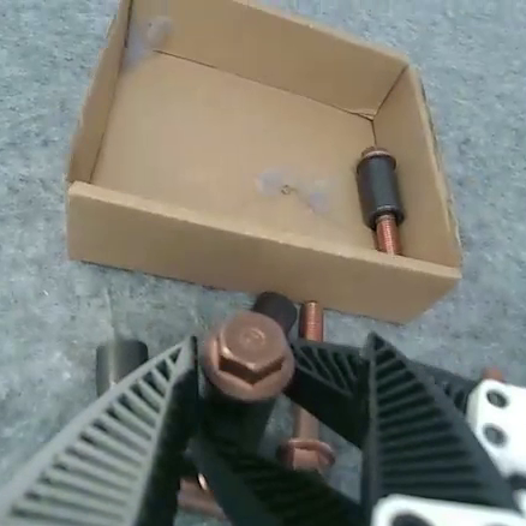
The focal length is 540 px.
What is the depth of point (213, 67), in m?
0.29
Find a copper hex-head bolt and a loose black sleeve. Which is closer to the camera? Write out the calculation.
Copper hex-head bolt: at (246, 350), depth ≈ 11.9 cm
Loose black sleeve: at (119, 359), depth ≈ 18.1 cm
Comparison: 11.9 < 18.1
Closer to the camera: copper hex-head bolt
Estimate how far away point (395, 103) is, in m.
0.29
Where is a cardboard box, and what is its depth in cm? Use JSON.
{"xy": [237, 253], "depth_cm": 20.0}
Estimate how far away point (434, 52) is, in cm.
39.3
